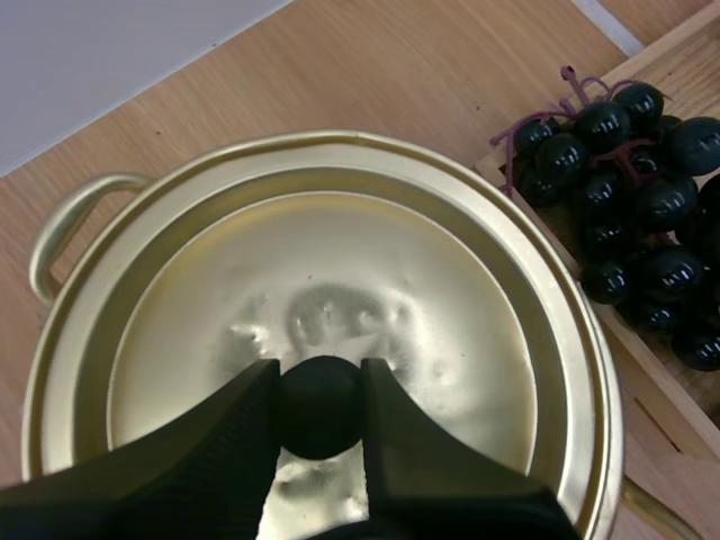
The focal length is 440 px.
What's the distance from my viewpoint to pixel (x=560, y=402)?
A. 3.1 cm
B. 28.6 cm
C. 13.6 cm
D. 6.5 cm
C
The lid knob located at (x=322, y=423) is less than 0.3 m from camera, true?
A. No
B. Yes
B
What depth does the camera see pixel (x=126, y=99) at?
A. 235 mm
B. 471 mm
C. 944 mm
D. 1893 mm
A
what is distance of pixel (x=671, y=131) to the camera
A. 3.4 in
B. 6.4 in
B
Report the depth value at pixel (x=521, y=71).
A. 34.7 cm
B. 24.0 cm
B
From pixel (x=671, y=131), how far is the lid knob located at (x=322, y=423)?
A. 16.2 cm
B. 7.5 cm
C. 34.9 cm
A
